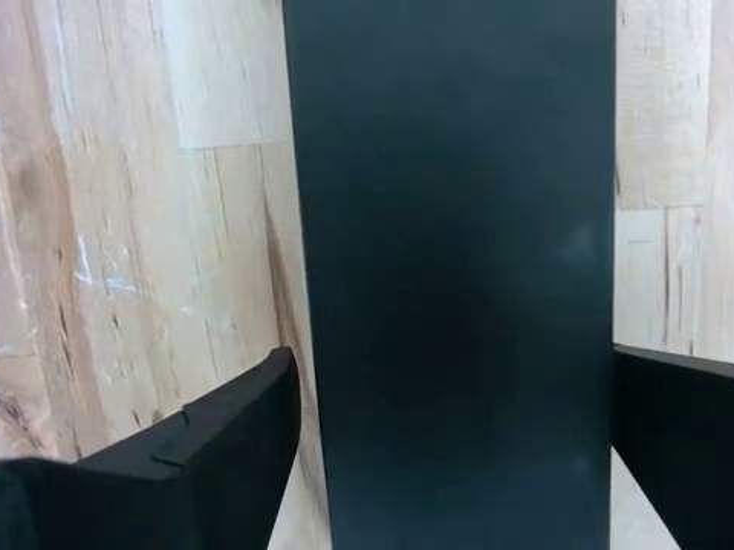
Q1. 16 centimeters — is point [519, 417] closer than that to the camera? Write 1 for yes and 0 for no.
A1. 1

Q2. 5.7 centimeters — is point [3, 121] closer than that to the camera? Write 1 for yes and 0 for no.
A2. 0

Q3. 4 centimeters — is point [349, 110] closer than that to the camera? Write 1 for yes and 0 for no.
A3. 0

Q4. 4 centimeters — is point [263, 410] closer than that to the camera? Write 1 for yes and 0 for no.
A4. 0

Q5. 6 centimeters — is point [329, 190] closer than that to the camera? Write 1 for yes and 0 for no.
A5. 0

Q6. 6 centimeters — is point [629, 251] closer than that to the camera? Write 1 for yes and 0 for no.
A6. 0

